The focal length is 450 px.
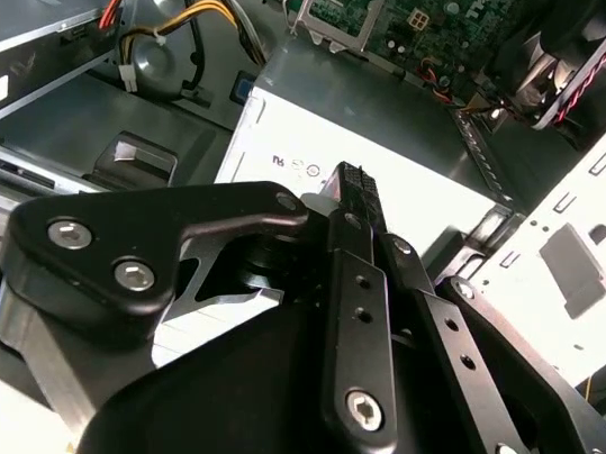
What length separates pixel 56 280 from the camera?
0.069 m

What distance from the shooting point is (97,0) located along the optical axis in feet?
0.943

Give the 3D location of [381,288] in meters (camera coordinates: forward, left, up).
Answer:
(0.095, -0.017, -0.013)

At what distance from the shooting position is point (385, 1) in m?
0.286

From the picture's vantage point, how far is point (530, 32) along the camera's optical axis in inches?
9.42

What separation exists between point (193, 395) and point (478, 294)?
0.083m

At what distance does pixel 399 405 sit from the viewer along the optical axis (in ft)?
0.253

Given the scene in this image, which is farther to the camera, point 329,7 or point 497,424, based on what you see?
point 329,7

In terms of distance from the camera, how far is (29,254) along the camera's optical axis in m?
0.070

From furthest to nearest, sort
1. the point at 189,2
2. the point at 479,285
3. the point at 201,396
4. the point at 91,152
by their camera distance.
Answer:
the point at 189,2 > the point at 91,152 > the point at 479,285 > the point at 201,396

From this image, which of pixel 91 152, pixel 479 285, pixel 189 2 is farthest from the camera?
pixel 189 2

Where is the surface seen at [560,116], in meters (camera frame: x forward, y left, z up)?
(0.184, -0.110, 0.047)

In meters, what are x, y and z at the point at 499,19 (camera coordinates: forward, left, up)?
(0.289, -0.132, 0.139)

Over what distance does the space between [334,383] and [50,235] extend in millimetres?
51

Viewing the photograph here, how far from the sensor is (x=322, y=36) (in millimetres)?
283

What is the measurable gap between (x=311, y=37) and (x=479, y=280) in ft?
0.594

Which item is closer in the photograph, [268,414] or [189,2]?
[268,414]

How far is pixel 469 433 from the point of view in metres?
0.067

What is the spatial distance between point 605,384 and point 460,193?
2012 millimetres

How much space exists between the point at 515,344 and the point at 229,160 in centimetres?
15.2

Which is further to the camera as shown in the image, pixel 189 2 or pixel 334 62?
pixel 189 2

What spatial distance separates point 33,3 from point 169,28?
7.1 centimetres

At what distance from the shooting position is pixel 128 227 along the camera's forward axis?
0.084 m
